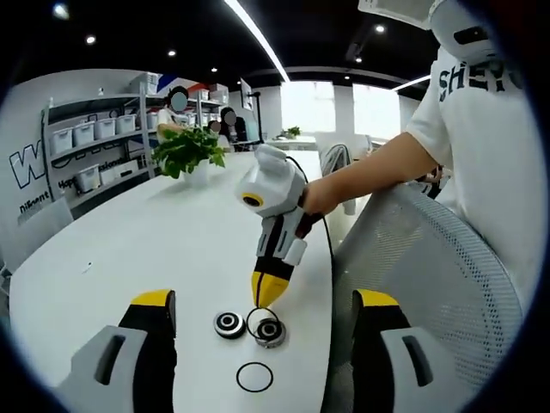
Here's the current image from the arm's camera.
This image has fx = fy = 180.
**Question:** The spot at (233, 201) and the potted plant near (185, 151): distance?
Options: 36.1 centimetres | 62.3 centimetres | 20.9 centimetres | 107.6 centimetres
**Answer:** 36.1 centimetres

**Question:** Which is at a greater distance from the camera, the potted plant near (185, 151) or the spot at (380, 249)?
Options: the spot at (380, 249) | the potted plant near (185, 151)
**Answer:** the potted plant near (185, 151)

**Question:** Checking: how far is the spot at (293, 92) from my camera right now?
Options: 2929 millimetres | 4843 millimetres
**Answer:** 4843 millimetres

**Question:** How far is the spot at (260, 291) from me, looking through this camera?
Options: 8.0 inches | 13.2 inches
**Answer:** 8.0 inches

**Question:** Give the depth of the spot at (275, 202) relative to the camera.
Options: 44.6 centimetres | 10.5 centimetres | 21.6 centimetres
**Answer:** 21.6 centimetres

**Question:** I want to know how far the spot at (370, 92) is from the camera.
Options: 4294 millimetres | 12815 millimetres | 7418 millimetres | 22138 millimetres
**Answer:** 4294 millimetres

